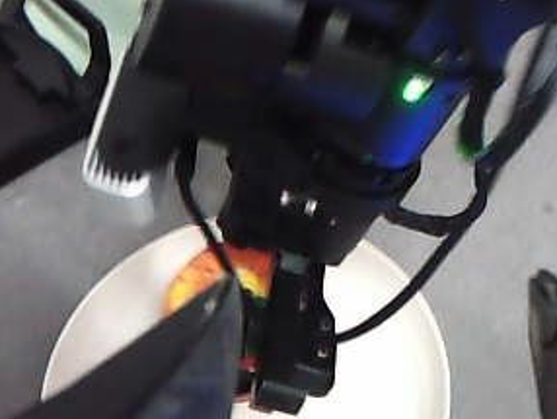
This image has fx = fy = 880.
the spot at pixel x=12, y=152 distance from viewpoint: 55.5 cm
the spot at pixel x=367, y=343 z-depth: 48.5 cm
farther from viewpoint the spot at pixel x=250, y=205 vs the spot at pixel x=51, y=293: the spot at pixel x=51, y=293
range to the spot at pixel x=425, y=28: 25.6 cm
far object the spot at pixel x=509, y=355 vs the spot at pixel x=534, y=160: the spot at pixel x=534, y=160
